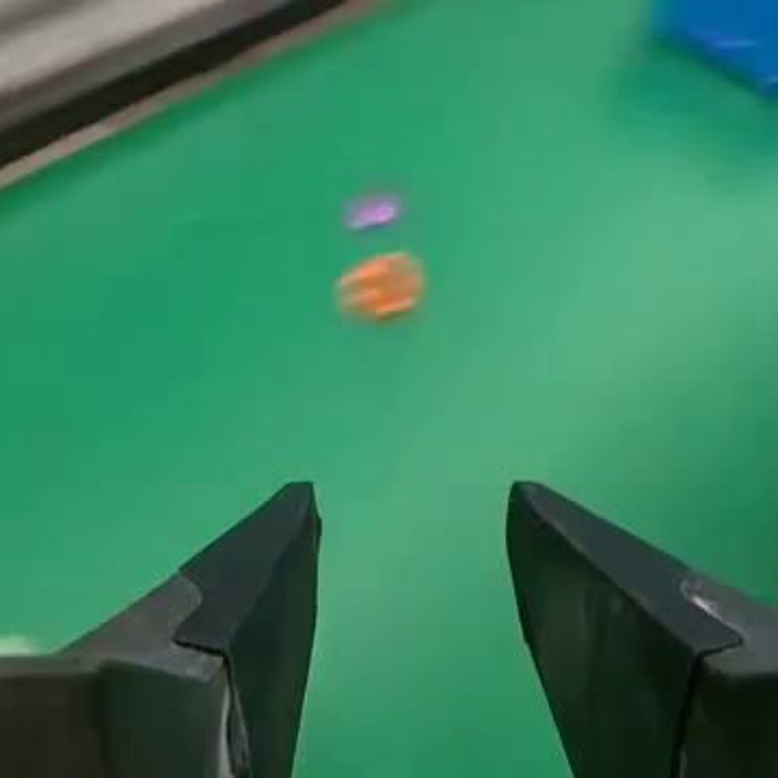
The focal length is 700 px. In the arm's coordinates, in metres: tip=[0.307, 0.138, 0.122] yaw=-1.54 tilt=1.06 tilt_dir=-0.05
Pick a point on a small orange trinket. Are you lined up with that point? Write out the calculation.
Small orange trinket: pixel (381, 282)
Where the gripper would land, going straight down: (339, 699)
Offset right in the image ≈ 0.014 m
Offset up in the image ≈ 0.147 m
Image right, in the arm's axes = (cos(yaw), sin(yaw)) = (cos(-1.54), sin(-1.54)) = (0.031, -1.000)
Image up, in the arm's axes = (-sin(yaw), cos(yaw)) = (1.000, 0.031)
Move = offset right * image right + offset up * image up = 0.014 * (0.031, -1.000) + 0.147 * (1.000, 0.031) = (0.147, -0.009) m
Goal = tip + move = (0.307, 0.138) + (0.147, -0.009) = (0.454, 0.129) m
Length of the move = sqrt(0.147^2 + (-0.009)^2) = 0.147 m
Lined up (within 0.02 m)? 0.147 >= 0.02, so no
